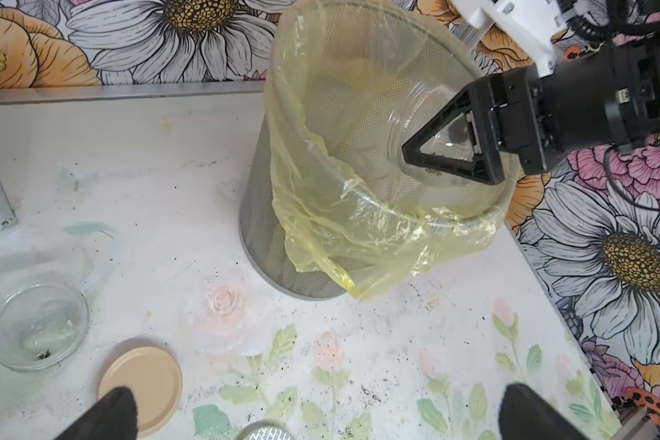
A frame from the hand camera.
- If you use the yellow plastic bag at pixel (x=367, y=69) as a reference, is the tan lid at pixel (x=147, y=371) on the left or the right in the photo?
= left
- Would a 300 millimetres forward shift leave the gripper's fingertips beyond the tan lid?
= yes
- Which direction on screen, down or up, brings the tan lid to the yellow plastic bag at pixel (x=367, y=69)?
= up
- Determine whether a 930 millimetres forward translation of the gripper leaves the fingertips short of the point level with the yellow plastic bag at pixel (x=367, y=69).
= no
